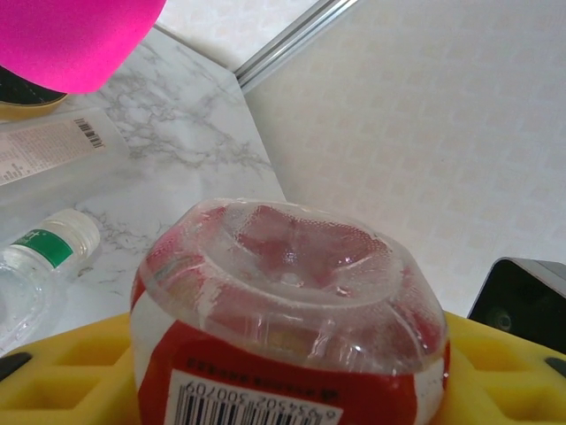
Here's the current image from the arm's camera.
nearer to lens (the surface at [420, 194] / the surface at [63, 73]) = the surface at [63, 73]
the surface at [493, 199] z-depth = 54.0 cm
straight-line distance the surface at [127, 178] to the surface at [493, 199] = 52.6 cm
real distance the surface at [470, 90] to the surface at [420, 194] = 18.3 cm
camera depth of the surface at [470, 90] = 55.8 cm
measured depth of the surface at [23, 405] = 5.9 cm
